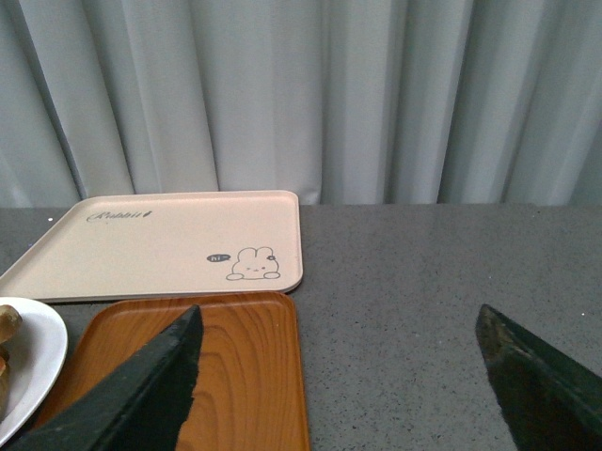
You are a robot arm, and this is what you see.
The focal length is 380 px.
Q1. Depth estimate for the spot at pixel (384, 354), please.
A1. 371 millimeters

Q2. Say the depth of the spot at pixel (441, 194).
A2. 687 millimeters

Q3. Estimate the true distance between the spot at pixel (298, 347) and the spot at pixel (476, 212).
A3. 408 millimeters

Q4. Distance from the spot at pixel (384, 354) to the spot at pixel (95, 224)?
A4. 482 millimeters

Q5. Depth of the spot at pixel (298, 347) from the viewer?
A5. 368 millimeters

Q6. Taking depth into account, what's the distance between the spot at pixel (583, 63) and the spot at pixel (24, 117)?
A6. 837 millimeters

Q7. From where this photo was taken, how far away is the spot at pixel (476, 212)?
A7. 615 millimeters

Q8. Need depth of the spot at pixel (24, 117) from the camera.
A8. 567 millimeters

